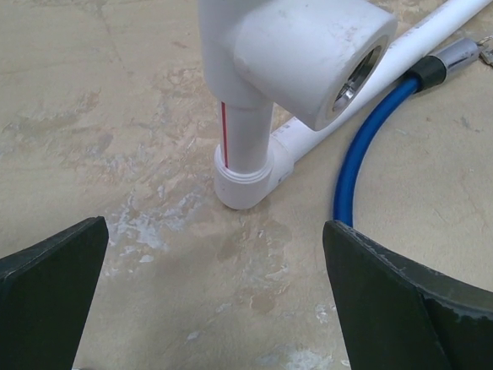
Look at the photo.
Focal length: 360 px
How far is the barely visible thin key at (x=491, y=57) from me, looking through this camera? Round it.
0.31 meters

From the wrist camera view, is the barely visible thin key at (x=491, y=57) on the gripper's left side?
No

